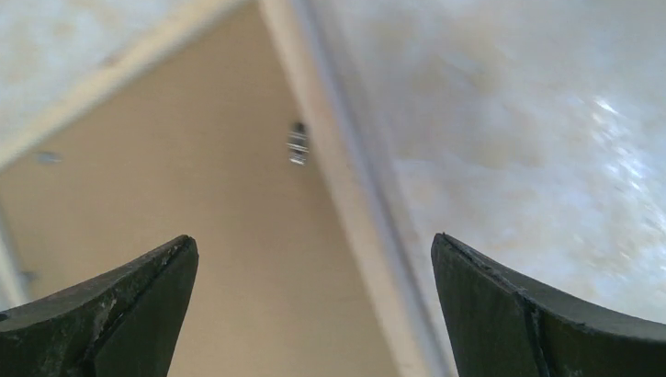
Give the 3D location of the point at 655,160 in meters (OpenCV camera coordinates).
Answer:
(0.130, -0.011, 0.161)

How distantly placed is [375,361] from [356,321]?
25 millimetres

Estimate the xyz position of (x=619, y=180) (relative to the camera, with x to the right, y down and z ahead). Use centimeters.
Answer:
(12.0, -0.3, 16.7)

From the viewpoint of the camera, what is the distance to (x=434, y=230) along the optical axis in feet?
0.660

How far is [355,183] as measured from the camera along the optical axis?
21.4cm

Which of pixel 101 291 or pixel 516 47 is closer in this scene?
pixel 101 291

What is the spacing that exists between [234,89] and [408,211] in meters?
0.123

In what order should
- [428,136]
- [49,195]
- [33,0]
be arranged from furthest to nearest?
[49,195], [33,0], [428,136]

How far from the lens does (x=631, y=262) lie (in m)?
0.170

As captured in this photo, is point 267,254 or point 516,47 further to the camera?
point 267,254

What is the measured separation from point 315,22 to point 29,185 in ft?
0.950

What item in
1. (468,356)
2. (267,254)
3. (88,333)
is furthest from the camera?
(267,254)

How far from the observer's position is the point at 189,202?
0.857 ft

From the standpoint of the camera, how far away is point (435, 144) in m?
0.194

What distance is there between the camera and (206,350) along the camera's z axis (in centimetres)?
27.8

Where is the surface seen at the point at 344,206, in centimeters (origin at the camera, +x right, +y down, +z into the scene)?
(0.6, 1.0, 21.8)

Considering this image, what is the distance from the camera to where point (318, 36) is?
0.208 meters

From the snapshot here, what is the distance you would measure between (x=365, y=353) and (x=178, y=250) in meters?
0.143

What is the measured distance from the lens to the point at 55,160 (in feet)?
1.019

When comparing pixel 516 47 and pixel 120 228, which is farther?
pixel 120 228

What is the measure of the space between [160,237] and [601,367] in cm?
27.1

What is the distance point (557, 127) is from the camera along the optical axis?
0.567ft

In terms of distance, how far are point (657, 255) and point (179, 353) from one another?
29.3 cm
